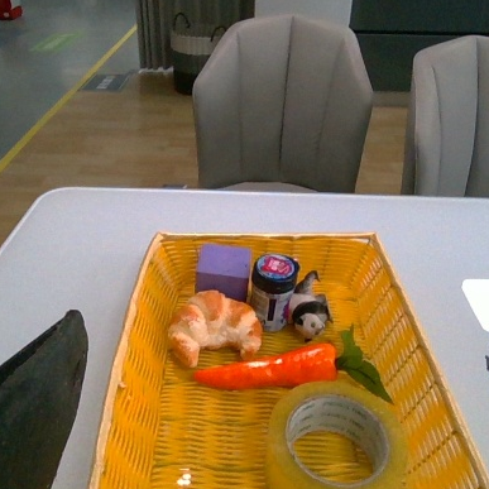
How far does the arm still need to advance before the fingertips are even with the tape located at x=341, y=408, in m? around 0.219 m
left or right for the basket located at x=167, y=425 left
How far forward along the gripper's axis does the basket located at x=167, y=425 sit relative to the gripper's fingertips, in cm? around 22.5 cm
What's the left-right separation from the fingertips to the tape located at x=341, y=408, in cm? right 8.1 cm
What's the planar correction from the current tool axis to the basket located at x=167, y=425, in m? left 0.072 m, down 0.312 m
